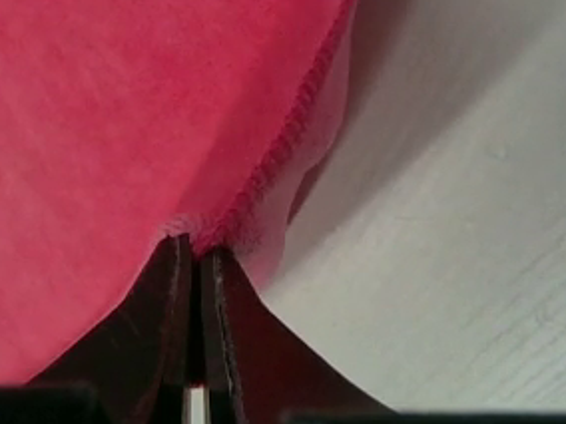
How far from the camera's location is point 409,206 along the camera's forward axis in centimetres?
24.1

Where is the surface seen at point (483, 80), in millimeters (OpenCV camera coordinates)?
(53, -35, 211)

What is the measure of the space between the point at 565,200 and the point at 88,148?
175 mm

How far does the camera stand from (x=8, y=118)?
0.32m

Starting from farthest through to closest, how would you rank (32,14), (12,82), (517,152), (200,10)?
(12,82), (32,14), (200,10), (517,152)

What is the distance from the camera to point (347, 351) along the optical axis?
0.28 meters

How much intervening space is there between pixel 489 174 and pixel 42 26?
0.17 meters

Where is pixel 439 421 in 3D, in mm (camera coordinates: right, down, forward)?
(7, 9, 35)

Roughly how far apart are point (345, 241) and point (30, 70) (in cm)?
14.2

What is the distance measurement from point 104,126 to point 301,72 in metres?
0.10

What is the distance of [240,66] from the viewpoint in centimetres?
24.3

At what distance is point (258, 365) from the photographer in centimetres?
8.9

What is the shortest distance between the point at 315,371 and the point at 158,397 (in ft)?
0.06

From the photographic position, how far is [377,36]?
0.22 meters

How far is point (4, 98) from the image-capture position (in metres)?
0.32

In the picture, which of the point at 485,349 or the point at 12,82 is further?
the point at 12,82

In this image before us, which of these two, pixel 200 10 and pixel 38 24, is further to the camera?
pixel 38 24

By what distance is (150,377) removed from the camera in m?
0.08

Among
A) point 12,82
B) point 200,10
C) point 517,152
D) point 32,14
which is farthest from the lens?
point 12,82

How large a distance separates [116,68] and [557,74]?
148mm

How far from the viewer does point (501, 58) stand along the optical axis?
20.6 centimetres

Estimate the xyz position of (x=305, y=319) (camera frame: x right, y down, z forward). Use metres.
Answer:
(0.008, 0.038, 0.287)
